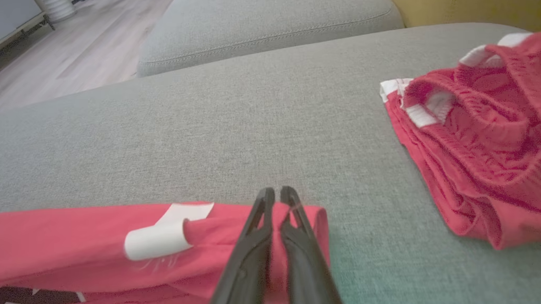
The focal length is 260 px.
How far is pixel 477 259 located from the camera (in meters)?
0.128

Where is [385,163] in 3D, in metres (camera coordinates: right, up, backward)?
(0.080, -0.008, -0.179)

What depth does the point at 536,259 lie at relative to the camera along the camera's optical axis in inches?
4.86

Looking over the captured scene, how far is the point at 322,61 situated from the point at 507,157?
0.670ft

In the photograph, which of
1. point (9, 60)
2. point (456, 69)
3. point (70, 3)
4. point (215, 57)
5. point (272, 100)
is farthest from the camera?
point (70, 3)

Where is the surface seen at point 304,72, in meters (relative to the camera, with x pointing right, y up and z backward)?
(0.037, 0.085, -0.286)

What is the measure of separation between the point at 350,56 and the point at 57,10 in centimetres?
344.6

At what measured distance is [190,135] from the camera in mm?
232

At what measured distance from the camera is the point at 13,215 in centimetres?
18.1

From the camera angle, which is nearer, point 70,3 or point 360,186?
point 360,186

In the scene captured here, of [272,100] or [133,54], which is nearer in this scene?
[272,100]

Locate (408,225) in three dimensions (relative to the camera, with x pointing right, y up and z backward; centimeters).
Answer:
(8.0, -4.3, -14.6)

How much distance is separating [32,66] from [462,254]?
2518 mm

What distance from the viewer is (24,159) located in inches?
10.23

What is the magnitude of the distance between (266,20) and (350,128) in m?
0.383

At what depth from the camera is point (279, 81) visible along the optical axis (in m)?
0.278

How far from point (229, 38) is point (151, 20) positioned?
1826 mm

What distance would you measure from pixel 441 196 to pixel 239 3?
56.0 centimetres

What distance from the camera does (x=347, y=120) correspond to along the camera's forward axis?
21.4cm

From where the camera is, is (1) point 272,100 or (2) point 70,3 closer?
(1) point 272,100

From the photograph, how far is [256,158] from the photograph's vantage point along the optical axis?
0.657 feet

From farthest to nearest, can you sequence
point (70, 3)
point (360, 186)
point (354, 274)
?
point (70, 3), point (360, 186), point (354, 274)

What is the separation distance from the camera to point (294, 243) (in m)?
0.073
